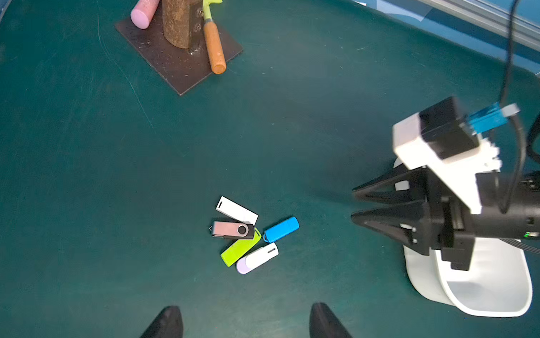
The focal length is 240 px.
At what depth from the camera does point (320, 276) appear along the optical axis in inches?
13.17

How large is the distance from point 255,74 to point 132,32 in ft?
0.630

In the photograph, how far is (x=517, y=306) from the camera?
360 millimetres

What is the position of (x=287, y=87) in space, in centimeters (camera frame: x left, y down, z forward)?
(-2.7, -12.6, 39.9)

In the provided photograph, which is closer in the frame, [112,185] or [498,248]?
[112,185]

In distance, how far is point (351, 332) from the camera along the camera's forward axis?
330 millimetres

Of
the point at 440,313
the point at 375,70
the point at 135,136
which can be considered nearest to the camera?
the point at 135,136

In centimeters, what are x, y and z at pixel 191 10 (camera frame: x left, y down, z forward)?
(10.3, -19.1, 29.7)

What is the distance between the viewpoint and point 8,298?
21.9 cm

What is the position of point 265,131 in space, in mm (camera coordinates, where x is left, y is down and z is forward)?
(8, -54, 364)

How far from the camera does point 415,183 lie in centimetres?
26.4

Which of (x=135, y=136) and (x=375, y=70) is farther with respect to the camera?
(x=375, y=70)

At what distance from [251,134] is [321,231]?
0.164 m

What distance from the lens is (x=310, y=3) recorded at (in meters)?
0.471

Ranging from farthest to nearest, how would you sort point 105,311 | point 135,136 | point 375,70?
point 375,70 → point 135,136 → point 105,311

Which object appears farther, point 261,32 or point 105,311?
point 261,32

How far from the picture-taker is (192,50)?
35.2 cm

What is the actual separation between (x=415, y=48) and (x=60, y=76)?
25.28 inches

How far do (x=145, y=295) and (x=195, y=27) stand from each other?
328mm

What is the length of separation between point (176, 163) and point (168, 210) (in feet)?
0.191

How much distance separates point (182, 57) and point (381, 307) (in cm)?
44.1

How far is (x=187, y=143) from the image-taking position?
0.319 metres

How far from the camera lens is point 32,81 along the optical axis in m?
0.273
